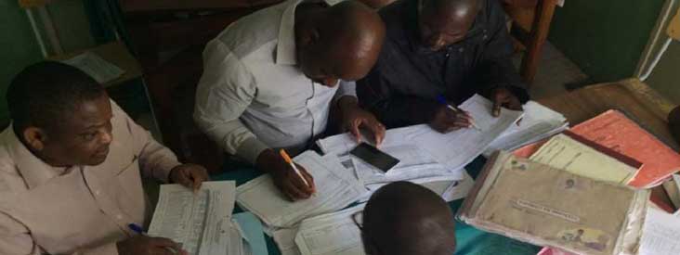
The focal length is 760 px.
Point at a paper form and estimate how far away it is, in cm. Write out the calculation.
Location: (303, 209)
Endpoints: (239, 204), (358, 182)
Apparent size = sqrt((358 - 239)^2 + (204 - 182)^2) = 121 px
True size: about 26.3 cm
Distance = focal length * true size / apparent size = 760 * 26.3 / 121 = 165.2 cm
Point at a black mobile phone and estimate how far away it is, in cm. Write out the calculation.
Location: (374, 157)
Endpoints: (354, 148), (395, 165)
Apparent size = sqrt((395 - 354)^2 + (165 - 148)^2) = 44 px
True size: about 10.2 cm
Distance = focal length * true size / apparent size = 760 * 10.2 / 44 = 176.2 cm
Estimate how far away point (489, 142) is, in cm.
180.1
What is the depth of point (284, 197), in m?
1.64
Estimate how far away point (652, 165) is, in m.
1.76
